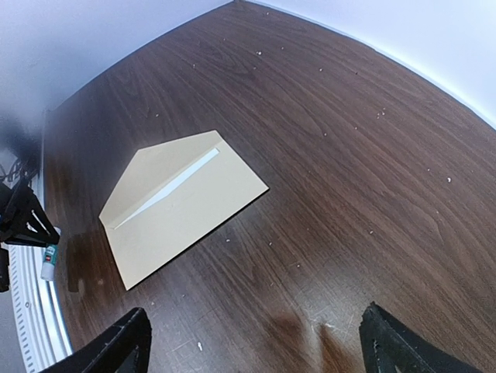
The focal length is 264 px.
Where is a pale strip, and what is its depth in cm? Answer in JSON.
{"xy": [182, 180], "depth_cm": 35.3}
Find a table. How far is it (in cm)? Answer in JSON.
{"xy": [348, 139], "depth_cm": 33.6}
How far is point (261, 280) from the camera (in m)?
0.267
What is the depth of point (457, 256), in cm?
22.7
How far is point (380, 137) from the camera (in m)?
0.328
